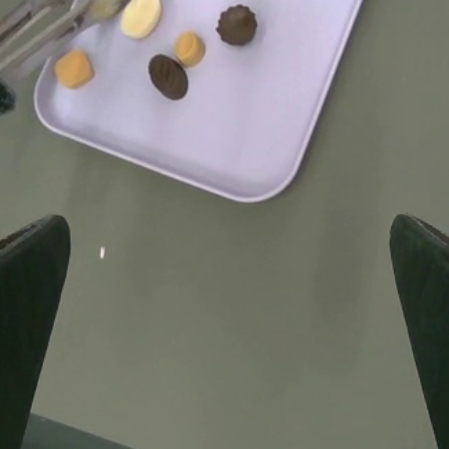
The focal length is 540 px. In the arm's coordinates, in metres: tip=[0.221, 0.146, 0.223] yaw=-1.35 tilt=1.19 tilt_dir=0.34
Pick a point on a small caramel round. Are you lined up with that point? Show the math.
Small caramel round: at (191, 47)
Where the gripper would land if lowered straight down: (323, 279)
Error right in the picture: about -0.086 m
Error up in the picture: about 0.164 m
Picture right, in the arm's axes = (cos(yaw), sin(yaw)) = (cos(-1.35), sin(-1.35)) = (0.219, -0.976)
Picture up, in the arm's axes = (-sin(yaw), cos(yaw)) = (0.976, 0.219)
Move = error right * picture right + error up * picture up = -0.086 * (0.219, -0.976) + 0.164 * (0.976, 0.219) = (0.141, 0.120) m
Target = tip + move = (0.221, 0.146) + (0.141, 0.120) = (0.362, 0.266) m
Distance to move = sqrt(0.141^2 + 0.120^2) = 0.185 m
Lined up (within 0.02 m)? 0.185 >= 0.02, so no
